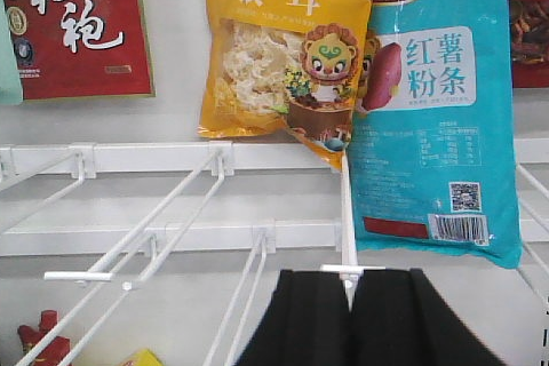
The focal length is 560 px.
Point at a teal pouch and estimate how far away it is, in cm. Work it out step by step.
Position in the image: (431, 148)
Opposite edges: (359, 91), (510, 83)
Span in pixels = √((510 - 359)² + (91 - 83)²) = 151 px
True span ≈ 14.1 cm
Distance = focal length · true span / span in pixels = 560 · 14.1 / 151 = 52.3 cm
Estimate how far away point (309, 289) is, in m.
0.11
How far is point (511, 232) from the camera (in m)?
0.53
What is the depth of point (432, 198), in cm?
54.8
